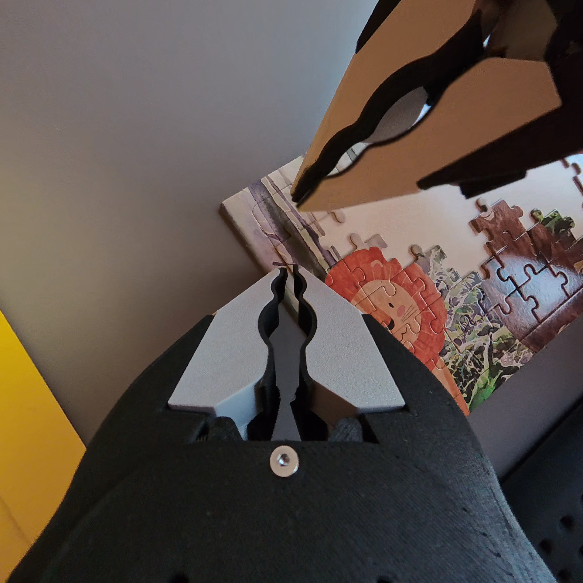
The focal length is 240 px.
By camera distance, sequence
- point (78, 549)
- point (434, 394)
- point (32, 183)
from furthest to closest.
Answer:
point (32, 183)
point (434, 394)
point (78, 549)

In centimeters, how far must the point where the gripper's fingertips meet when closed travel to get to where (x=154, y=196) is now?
9.8

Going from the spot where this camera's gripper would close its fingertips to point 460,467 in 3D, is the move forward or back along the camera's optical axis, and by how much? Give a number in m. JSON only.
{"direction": "back", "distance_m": 0.100}

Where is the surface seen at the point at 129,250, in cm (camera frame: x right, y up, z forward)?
(-10.0, 2.5, 15.1)

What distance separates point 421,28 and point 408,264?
0.122 metres

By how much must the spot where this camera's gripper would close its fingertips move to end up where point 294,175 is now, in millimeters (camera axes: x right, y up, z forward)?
(2, 66, 16)

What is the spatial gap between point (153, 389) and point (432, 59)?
143 mm

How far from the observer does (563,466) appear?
0.539ft

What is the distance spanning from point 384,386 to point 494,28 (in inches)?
5.37

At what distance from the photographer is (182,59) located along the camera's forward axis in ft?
0.537

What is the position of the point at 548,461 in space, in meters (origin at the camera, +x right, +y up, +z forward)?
(0.177, -0.117, 0.168)

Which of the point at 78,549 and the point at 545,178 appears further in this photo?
the point at 545,178

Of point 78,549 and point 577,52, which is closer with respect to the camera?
point 78,549

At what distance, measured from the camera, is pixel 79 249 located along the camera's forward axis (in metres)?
0.147

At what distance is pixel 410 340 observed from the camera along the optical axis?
171mm

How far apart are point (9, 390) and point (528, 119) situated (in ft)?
0.770

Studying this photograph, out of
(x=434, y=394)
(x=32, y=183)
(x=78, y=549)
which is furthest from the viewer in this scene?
(x=32, y=183)

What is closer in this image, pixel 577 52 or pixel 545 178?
pixel 577 52

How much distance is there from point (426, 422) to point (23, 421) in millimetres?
170

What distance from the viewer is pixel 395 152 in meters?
0.097

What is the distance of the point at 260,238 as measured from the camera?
0.163m

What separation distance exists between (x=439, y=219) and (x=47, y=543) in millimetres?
228

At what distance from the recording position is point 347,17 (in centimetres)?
18.3

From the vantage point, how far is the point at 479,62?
7.9cm

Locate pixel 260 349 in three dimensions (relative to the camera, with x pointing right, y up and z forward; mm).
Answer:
(-10, -19, 81)

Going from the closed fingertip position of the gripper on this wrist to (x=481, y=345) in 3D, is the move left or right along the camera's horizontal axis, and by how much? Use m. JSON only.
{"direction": "right", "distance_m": 0.139}

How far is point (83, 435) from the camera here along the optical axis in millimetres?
140
